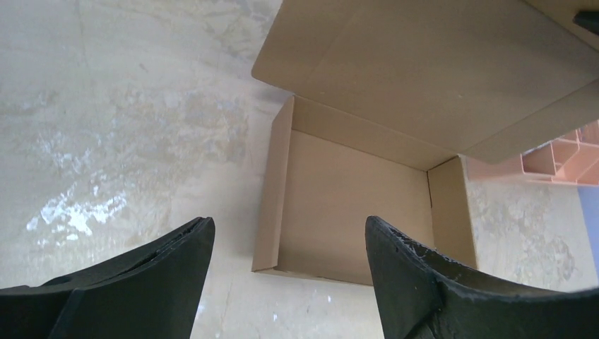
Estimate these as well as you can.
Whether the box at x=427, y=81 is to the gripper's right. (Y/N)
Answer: Y.
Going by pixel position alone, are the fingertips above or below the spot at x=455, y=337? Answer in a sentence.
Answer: The fingertips appear above the spot at x=455, y=337 in the photo.
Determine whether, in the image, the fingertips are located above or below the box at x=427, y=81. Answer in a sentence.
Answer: The fingertips appear below the box at x=427, y=81 in the image.
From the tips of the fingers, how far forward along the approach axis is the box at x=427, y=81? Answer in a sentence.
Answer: Counting only the direction the gripper points, the box at x=427, y=81 is ahead of the jaw tips by 19.1 centimeters.
